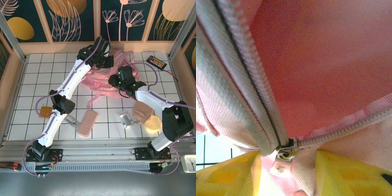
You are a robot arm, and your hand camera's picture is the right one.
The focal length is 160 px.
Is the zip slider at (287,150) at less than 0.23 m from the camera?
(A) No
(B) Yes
(B)
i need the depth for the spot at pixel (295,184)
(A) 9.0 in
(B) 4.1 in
(B)
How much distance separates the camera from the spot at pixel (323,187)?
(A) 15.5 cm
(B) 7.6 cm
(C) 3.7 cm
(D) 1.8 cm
(B)
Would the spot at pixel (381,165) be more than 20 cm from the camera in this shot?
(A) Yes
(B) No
(B)
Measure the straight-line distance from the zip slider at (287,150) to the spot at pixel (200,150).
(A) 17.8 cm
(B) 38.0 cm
(B)
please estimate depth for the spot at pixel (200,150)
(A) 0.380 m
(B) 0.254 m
(A)
